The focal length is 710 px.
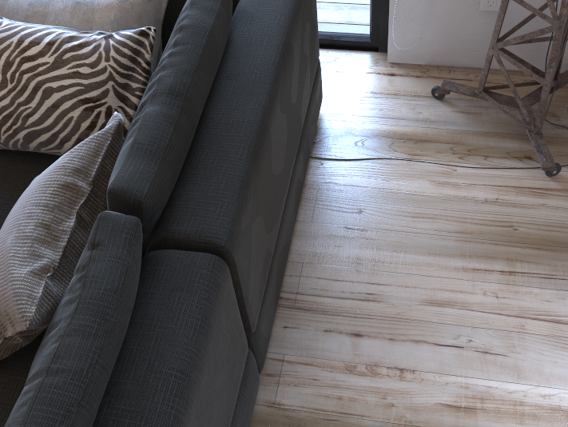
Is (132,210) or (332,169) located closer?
(132,210)

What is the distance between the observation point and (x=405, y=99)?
7.65 ft

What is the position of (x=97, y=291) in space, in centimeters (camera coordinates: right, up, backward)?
(-30, -12, -115)

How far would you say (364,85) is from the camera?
7.84ft

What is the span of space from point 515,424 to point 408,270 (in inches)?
19.0

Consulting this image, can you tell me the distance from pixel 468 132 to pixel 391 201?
377 millimetres

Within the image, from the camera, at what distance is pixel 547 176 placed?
2.08m

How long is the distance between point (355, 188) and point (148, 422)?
116 cm

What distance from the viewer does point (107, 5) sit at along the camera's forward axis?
1709mm

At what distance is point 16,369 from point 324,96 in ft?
4.43

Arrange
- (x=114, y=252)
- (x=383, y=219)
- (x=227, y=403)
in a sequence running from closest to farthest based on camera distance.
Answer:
(x=114, y=252) < (x=227, y=403) < (x=383, y=219)

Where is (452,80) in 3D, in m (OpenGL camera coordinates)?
(0.57, 0.45, -2.37)

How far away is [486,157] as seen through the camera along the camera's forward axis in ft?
7.04

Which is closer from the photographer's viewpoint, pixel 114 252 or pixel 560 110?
pixel 114 252

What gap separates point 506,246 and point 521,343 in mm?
296

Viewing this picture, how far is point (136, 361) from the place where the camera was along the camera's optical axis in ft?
3.87

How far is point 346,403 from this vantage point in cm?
171

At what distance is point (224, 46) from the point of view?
1.65m

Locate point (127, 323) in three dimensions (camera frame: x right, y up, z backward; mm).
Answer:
(-258, -181, -1186)

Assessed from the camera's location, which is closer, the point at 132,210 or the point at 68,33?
the point at 132,210

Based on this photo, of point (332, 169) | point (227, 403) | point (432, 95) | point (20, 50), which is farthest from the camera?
point (432, 95)

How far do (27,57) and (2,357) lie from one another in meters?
0.67

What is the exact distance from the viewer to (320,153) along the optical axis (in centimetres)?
222
